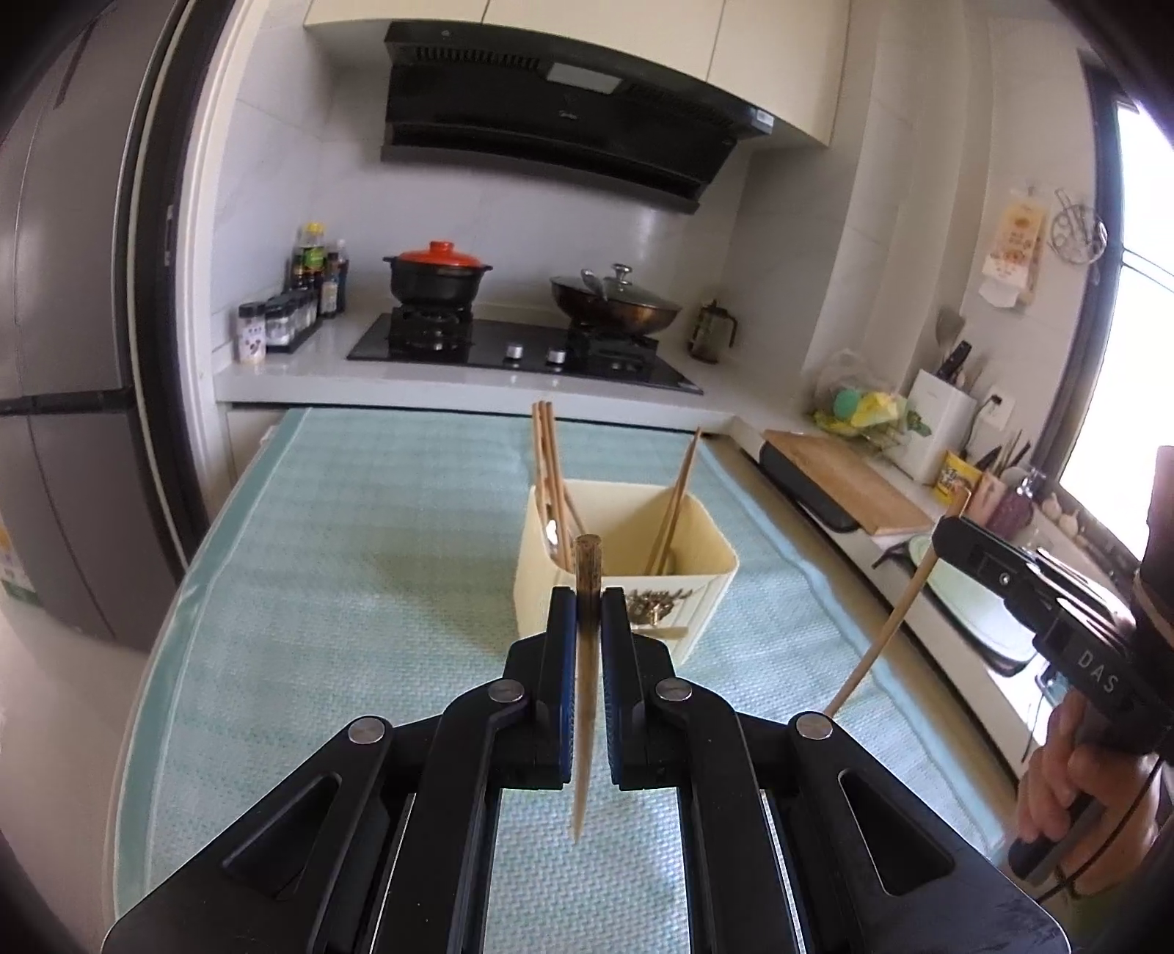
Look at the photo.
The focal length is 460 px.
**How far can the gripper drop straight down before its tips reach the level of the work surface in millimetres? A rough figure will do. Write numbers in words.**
Two hundred thirty-seven millimetres.

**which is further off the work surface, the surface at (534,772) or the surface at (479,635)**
The surface at (534,772).

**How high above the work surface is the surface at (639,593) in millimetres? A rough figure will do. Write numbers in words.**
One hundred eleven millimetres.

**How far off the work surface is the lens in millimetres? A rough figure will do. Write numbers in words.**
Three hundred thirty-two millimetres.

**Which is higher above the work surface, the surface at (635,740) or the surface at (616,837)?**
The surface at (635,740).

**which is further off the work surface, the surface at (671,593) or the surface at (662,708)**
The surface at (662,708).

